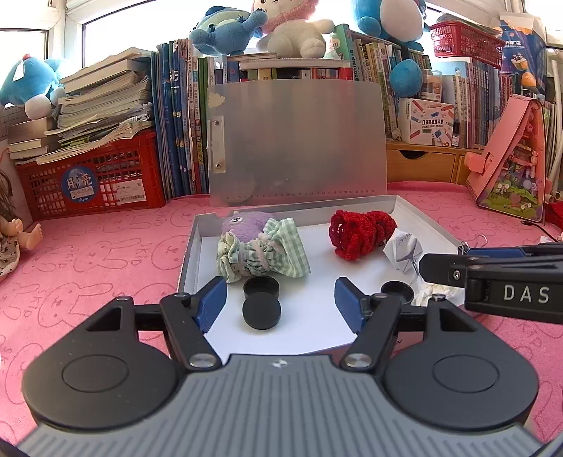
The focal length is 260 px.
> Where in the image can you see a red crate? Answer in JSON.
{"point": [92, 176]}
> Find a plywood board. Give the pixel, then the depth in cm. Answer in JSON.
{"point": null, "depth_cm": null}
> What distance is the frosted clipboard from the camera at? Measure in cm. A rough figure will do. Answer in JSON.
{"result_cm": 44}
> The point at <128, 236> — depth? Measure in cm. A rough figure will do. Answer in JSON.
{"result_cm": 35}
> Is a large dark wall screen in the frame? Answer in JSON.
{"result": false}
